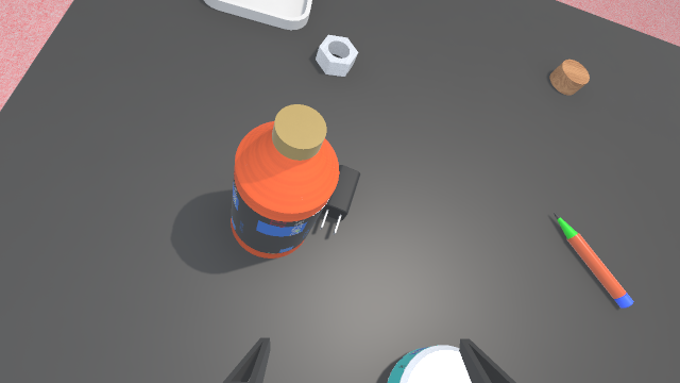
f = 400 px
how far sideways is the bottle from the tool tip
left: 4.4 cm
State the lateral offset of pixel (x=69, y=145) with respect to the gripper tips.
left: 23.9 cm
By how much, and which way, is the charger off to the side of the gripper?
left: 0.8 cm
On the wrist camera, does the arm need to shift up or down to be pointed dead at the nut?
up
